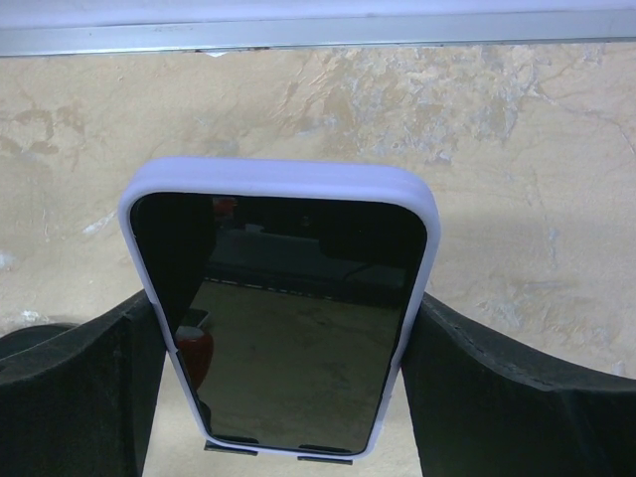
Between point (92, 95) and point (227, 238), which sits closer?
point (227, 238)

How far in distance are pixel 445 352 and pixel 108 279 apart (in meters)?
0.221

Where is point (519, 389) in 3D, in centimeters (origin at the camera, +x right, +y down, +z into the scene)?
(3.2, 2.4, 7.0)

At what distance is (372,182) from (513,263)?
0.683ft

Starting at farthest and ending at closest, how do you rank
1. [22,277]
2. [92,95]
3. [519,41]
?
[519,41] → [92,95] → [22,277]

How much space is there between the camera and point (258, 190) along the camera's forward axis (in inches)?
3.56

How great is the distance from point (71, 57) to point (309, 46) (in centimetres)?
16.3

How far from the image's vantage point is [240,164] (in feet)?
0.313

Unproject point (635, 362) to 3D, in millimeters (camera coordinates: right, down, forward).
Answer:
(184, 72, 261)

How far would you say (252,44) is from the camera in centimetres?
29.1

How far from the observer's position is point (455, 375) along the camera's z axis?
0.095 m

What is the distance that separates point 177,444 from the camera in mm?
240

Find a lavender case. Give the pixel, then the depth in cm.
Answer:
[283,248], 10.2 cm

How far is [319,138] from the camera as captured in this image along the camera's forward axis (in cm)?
27.9

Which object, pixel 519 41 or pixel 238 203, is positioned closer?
pixel 238 203

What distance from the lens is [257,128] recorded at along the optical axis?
0.913ft

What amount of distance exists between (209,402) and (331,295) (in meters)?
0.080

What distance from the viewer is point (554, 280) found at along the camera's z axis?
0.268m
